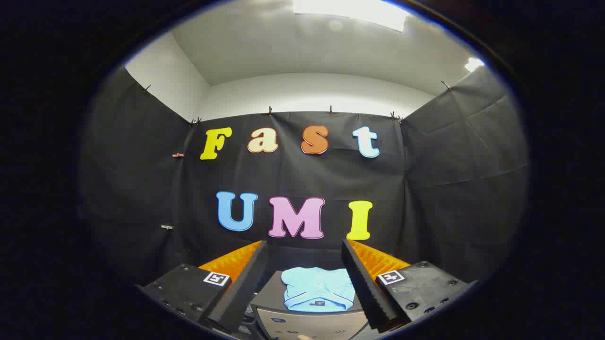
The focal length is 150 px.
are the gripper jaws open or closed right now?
Open

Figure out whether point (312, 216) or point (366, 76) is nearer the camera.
Point (312, 216)

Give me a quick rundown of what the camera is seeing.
A fisheye view from a gripper with two dark and orange jaws, pointed at a light-blue cloth item on top of a boxy grey object. Behind it is a black curtained enclosure with colourful letters spelling "Fast UMI". A pale ceiling with lights shows above.

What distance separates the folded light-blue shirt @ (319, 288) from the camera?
Roughly 0.37 m

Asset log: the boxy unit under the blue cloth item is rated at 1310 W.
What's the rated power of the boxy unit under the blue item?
It's rated at 1310 W.

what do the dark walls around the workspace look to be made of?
Black fabric

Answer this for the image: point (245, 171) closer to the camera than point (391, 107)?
Yes

